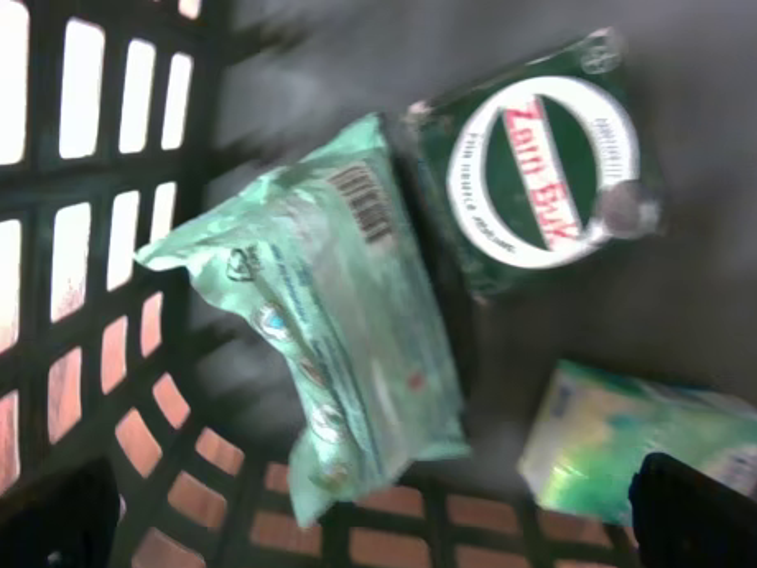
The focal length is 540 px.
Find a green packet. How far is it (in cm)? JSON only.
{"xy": [301, 256], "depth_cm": 14.5}
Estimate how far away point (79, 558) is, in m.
0.087
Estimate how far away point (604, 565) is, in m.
0.186
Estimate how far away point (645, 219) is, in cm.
16.5
